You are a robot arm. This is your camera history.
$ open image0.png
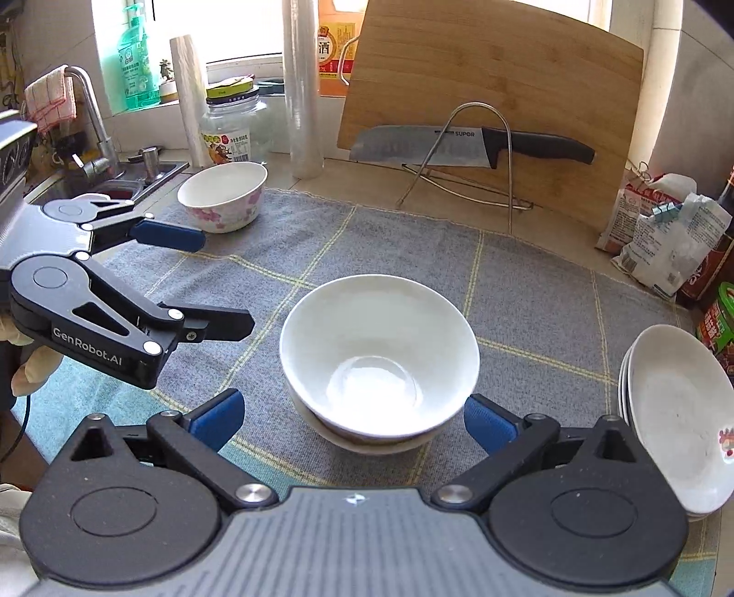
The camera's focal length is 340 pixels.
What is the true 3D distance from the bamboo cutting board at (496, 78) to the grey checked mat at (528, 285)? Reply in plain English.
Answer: I'd say 23.8 cm.
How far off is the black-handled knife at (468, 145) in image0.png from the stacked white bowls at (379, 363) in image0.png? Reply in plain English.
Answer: Estimated: 28.0 cm.
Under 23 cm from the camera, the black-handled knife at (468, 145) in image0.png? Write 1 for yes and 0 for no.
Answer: 0
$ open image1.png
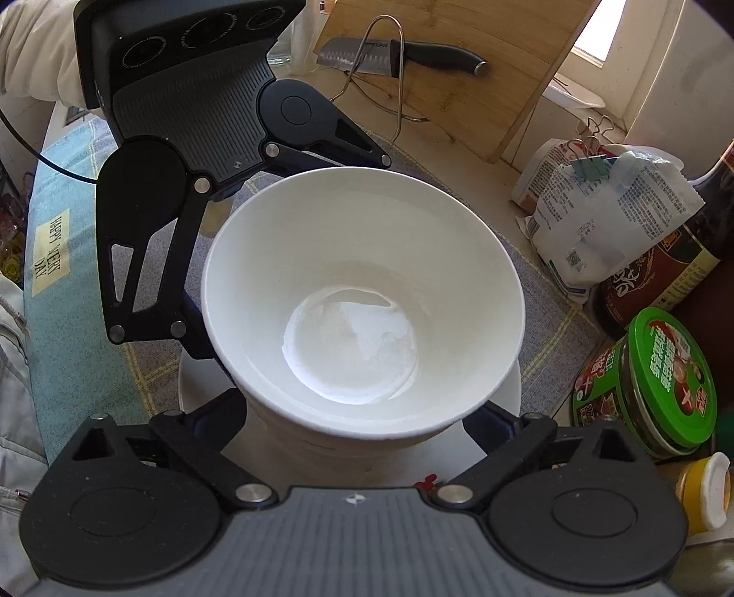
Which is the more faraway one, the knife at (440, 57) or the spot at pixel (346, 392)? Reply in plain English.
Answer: The knife at (440, 57) is the more distant one.
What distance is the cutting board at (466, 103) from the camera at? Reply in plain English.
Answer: It's 26.4 cm away.
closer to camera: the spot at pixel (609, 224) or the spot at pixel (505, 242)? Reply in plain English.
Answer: The spot at pixel (609, 224) is nearer the lens.
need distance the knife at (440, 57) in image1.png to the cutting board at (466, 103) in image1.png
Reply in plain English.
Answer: Somewhere around 5.3 cm.
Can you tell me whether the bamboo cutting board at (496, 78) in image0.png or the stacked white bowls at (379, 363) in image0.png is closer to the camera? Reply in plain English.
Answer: It's the stacked white bowls.
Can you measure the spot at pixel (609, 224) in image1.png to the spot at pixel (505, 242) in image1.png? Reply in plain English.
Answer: Around 10.1 cm, point to point.
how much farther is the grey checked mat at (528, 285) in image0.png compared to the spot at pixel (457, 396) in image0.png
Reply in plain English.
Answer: Roughly 16.5 cm.
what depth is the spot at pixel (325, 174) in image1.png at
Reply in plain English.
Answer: It's 12.2 cm away.
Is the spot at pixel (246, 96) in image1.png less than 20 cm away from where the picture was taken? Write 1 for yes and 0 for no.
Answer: 1
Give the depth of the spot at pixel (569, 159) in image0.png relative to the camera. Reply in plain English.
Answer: Close to 29.4 cm.
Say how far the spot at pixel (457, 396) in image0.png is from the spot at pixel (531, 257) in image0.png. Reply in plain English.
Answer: I get 26.8 cm.
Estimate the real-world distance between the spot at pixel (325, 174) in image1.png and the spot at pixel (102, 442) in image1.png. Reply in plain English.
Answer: 11.7 cm
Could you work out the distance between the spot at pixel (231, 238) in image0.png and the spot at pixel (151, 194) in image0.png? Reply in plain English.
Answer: Close to 25.3 cm.
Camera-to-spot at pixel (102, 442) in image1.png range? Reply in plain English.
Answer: The spot at pixel (102, 442) in image1.png sits about 6.8 cm away.
